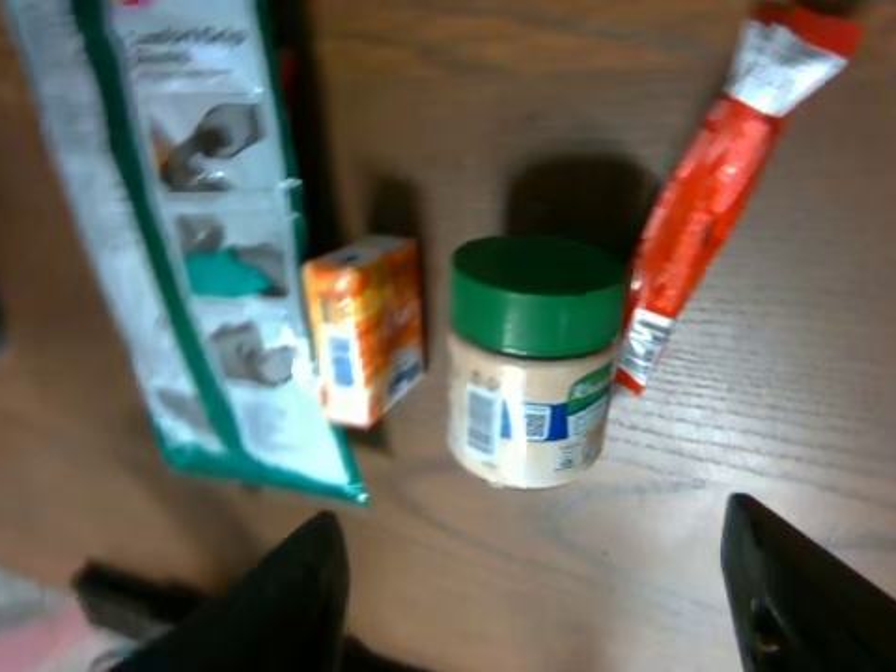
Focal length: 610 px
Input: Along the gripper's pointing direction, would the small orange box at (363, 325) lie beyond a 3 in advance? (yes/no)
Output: Yes.
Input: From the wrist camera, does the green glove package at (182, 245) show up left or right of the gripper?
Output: Left.
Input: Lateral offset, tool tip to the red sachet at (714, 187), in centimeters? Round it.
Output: 7 cm to the right.
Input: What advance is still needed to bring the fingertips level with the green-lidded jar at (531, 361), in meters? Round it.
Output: Roughly 0.11 m.
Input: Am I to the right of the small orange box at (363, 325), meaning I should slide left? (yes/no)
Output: Yes.
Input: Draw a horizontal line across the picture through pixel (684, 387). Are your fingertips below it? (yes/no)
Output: Yes.
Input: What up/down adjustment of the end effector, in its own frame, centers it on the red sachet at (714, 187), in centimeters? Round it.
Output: 3 cm up.
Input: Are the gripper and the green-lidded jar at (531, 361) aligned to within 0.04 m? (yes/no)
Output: Yes.
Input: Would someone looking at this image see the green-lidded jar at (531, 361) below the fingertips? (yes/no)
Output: No.
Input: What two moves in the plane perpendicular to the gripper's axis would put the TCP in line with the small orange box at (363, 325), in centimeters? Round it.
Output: 7 cm to the left, 3 cm down.
